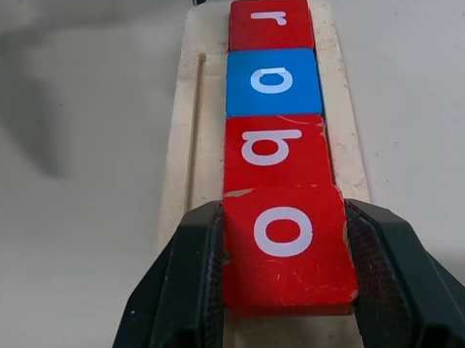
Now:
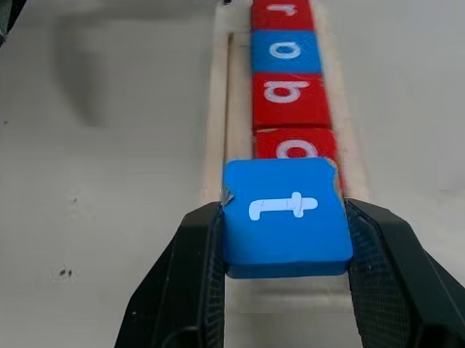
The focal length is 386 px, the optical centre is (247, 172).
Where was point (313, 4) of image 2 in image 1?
[311, 6]
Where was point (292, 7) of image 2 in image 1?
[282, 14]
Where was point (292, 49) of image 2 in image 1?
[281, 79]
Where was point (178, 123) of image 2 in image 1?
[127, 192]
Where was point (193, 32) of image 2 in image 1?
[155, 52]
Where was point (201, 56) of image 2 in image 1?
[164, 87]
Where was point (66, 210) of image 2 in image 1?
out of view
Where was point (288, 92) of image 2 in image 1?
[273, 147]
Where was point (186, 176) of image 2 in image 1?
[132, 278]
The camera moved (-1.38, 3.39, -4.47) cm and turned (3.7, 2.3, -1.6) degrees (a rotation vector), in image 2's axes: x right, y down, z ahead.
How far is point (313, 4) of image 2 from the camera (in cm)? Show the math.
In image 1: (311, 6)
Lens distortion: small
Without the rotation = (311, 6) rotated by (-3.7, -2.3, 1.6) degrees = (298, 37)
Parallax in y = 37 - 4 = 33 px
Pixels from centre = 37 - 172 = -135 px
Depth = (focal length * move down - pixels from centre * move ahead) / parallax = (386 * 3.39 - (-135) * (-4.47)) / 33 = (1308.54 - 603.45) / 33 = 705.09 / 33 = 21.4 cm
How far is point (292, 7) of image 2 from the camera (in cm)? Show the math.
In image 1: (282, 14)
Lens distortion: small
Without the rotation = (282, 14) rotated by (-3.7, -2.3, 1.6) degrees = (270, 44)
Parallax in y = 44 - 7 = 37 px
Pixels from centre = 44 - 172 = -128 px
Depth = (focal length * move down - pixels from centre * move ahead) / parallax = (386 * 3.39 - (-128) * (-4.47)) / 37 = (1308.54 - 572.16) / 37 = 736.38 / 37 = 19.9 cm
